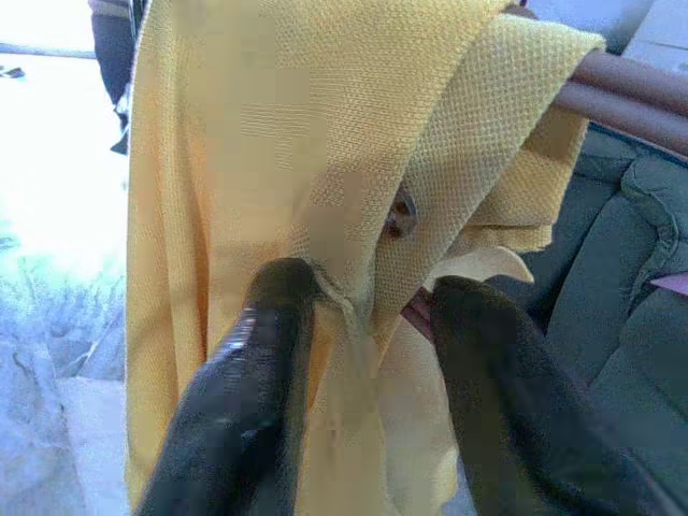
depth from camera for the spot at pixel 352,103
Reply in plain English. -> That's 84 mm.
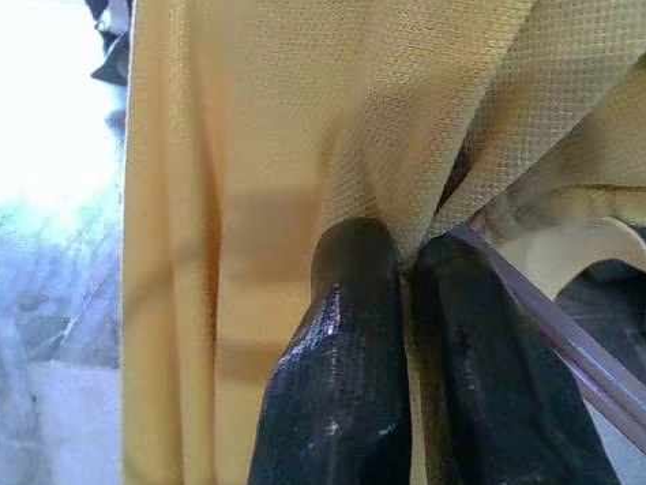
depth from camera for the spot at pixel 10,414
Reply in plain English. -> That's 880 mm.
